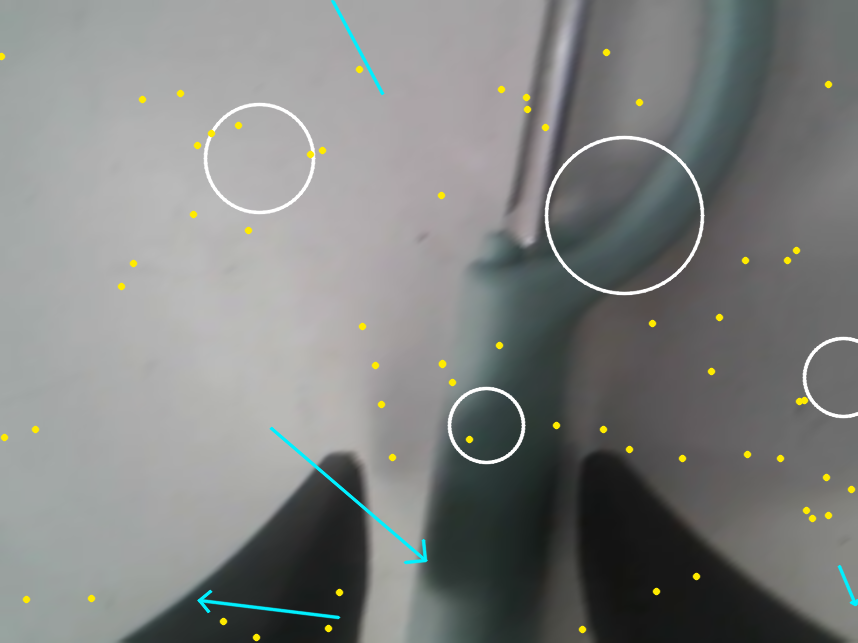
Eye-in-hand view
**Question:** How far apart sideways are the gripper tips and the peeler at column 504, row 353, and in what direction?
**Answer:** Right: 0.5 centimetres.

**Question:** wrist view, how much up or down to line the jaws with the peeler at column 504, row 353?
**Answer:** Up: 3.2 centimetres.

